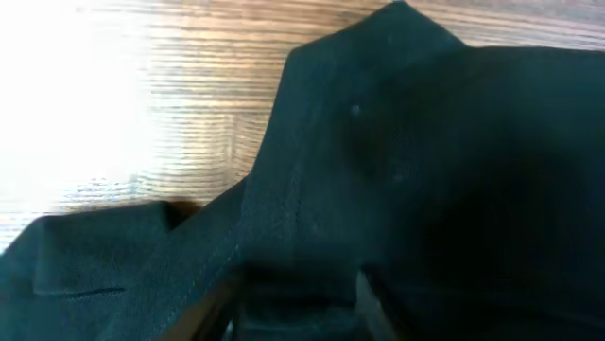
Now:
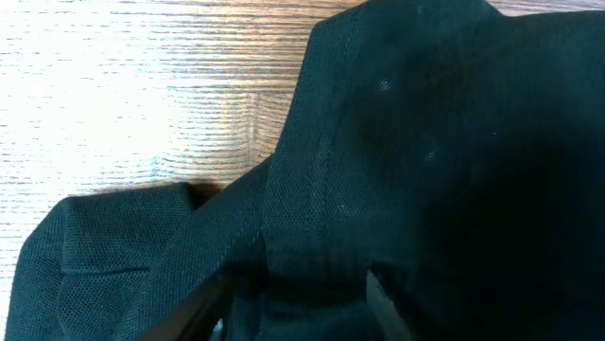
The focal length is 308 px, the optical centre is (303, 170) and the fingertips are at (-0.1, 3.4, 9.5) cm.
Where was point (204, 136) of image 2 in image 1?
[182, 155]
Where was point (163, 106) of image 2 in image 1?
[140, 125]
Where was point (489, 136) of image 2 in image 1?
[452, 159]
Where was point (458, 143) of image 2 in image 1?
[426, 164]
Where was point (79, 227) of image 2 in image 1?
[54, 247]
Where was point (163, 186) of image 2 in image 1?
[141, 204]
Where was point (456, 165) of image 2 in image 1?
[424, 185]
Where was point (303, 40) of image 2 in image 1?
[280, 64]
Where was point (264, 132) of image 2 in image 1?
[241, 151]
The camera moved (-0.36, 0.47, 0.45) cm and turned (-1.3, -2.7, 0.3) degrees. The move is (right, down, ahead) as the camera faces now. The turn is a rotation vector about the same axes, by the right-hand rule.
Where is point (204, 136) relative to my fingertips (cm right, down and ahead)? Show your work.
Same point in image 1: (182, 155)
Lens distortion: small
Without the rotation = (182, 155) rotated by (1.3, 2.7, -0.3) degrees = (198, 149)
Parallax in y = 149 − 136 = 13 px
Pixels from centre = 149 − 170 = -21 px
Depth = (focal length × move down − pixels from centre × move ahead) ÷ parallax = (308 × 0.47 − (-21) × 0.45) ÷ 13 = (144.76 − (-9.45)) ÷ 13 = 154.21 ÷ 13 = 11.9 cm
Right of the camera = (x − centre x) × depth ÷ focal length = (204 − 303) × 11.9 ÷ 308 = -3.8 cm
Down from the camera = (y − centre y) × depth ÷ focal length = (136 − 170) × 11.9 ÷ 308 = -1.3 cm
Offset = (right, down, depth) − fingertips = (-3.8, -1.3, 11.9) − (-0.1, 3.4, 9.5) = (-3.7, -4.7, 2.4) cm
Between the fingers? no
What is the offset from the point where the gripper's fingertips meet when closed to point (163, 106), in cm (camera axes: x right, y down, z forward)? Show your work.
Same point in image 1: (140, 125)
Lens distortion: small
Without the rotation = (140, 125) rotated by (1.3, 2.7, -0.3) degrees = (157, 120)
Parallax in y = 120 − 106 = 14 px
Pixels from centre = 120 − 170 = -50 px
Depth = (focal length × move down − pixels from centre × move ahead) ÷ parallax = (308 × 0.47 − (-50) × 0.45) ÷ 14 = (144.76 − (-22.5)) ÷ 14 = 167.26 ÷ 14 = 11.9 cm
Right of the camera = (x − centre x) × depth ÷ focal length = (163 − 303) × 11.9 ÷ 308 = -5.4 cm
Down from the camera = (y − centre y) × depth ÷ focal length = (106 − 170) × 11.9 ÷ 308 = -2.5 cm
Offset = (right, down, depth) − fingertips = (-5.4, -2.5, 11.9) − (-0.1, 3.4, 9.5) = (-5.3, -5.9, 2.4) cm
Between the fingers? no
